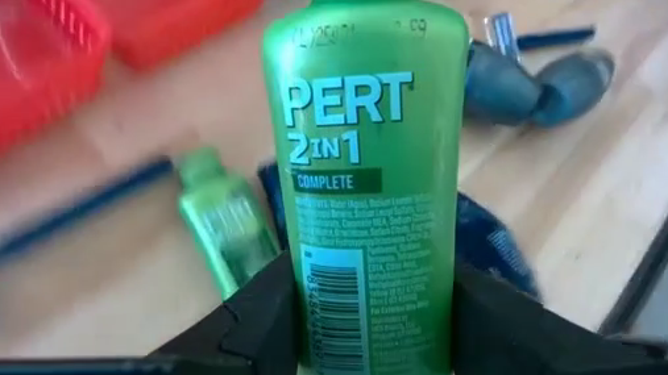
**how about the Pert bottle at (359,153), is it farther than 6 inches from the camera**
no

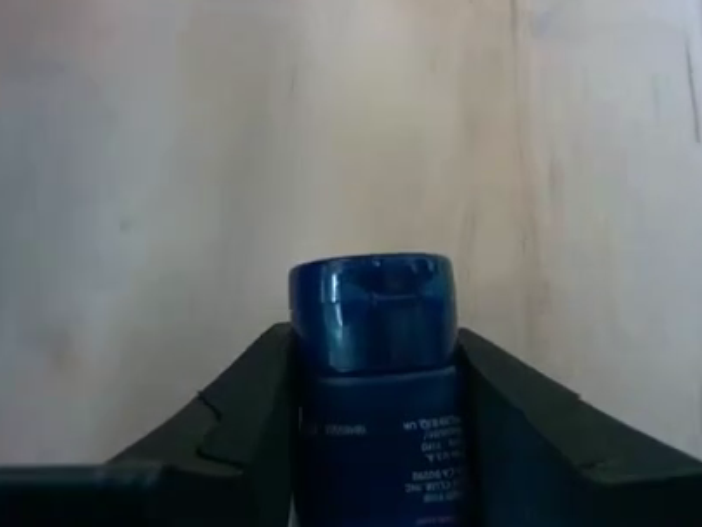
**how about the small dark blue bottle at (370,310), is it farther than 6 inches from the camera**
no

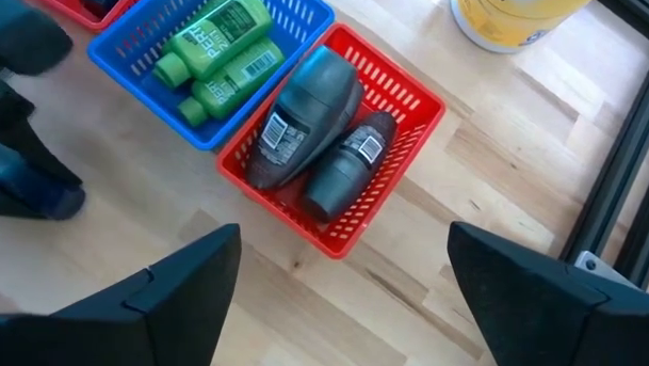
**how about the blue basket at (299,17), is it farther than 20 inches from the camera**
no

